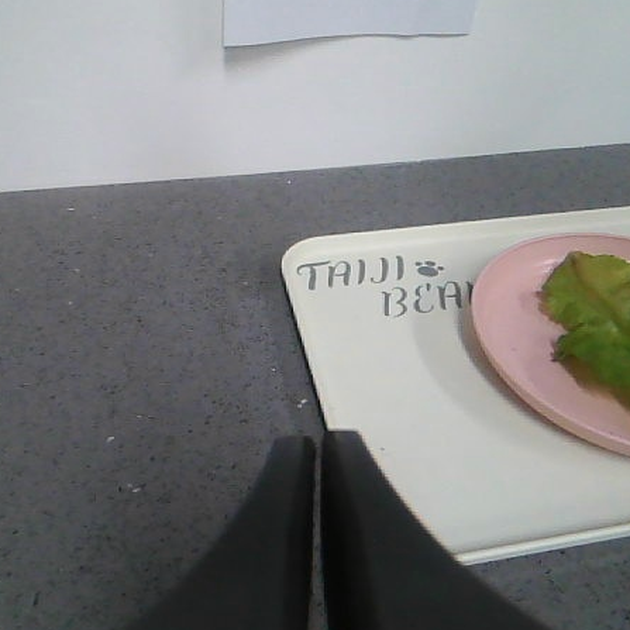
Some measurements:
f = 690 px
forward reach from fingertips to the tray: 0.202 meters.
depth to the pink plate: 0.449 meters.
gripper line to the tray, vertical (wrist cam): Down by 0.149 meters.
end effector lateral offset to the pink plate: Right by 0.137 meters.
